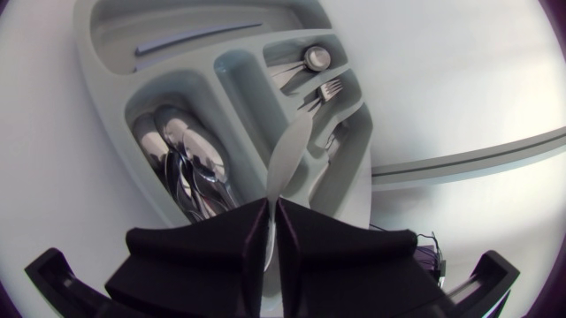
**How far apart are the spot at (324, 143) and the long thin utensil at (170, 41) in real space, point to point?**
approx 20.8 centimeters

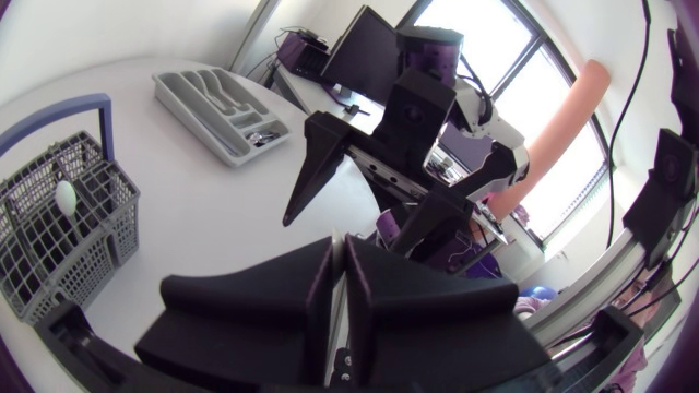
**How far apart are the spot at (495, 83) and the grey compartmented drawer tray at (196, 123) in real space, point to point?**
approx 267.6 centimeters

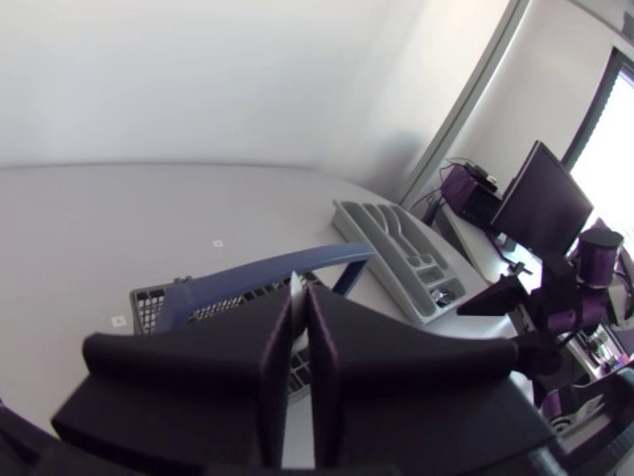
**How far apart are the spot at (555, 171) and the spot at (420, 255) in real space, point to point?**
approx 94.9 centimeters

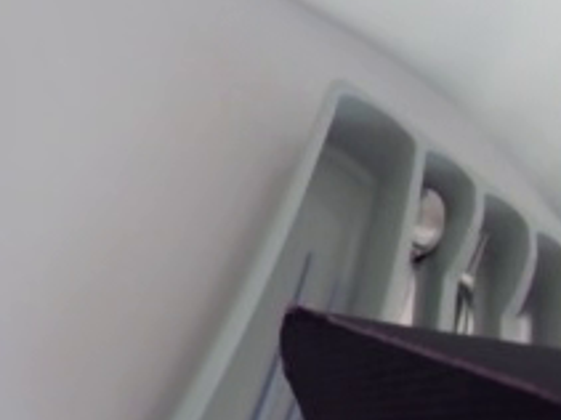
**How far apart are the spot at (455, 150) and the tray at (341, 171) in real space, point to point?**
approx 20.0 centimeters

